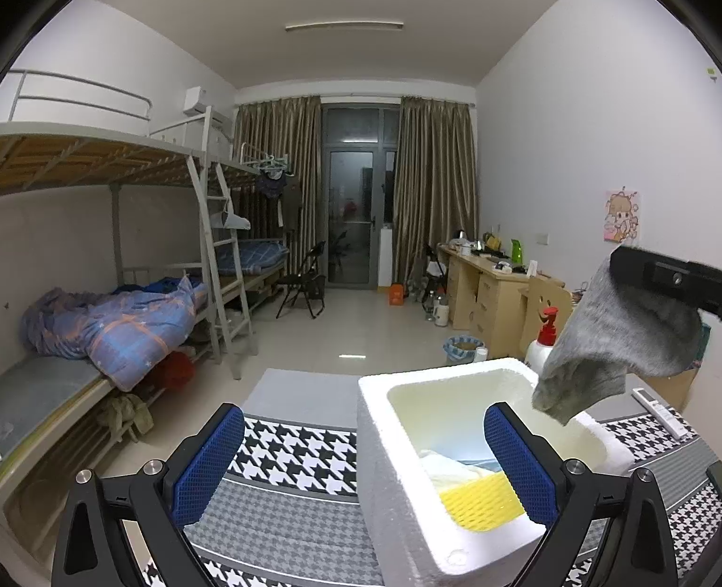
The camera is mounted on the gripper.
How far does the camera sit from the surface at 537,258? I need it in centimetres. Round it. 213 centimetres.
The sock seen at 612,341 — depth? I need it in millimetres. Depth: 97 millimetres.
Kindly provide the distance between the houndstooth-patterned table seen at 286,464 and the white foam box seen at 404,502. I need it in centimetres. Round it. roughly 25 centimetres
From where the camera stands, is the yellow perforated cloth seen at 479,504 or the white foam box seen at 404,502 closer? The white foam box is nearer the lens.
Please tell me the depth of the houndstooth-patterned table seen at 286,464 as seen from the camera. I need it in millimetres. 317 millimetres or so.
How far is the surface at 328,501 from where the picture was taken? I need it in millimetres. The surface at 328,501 sits about 265 millimetres away.
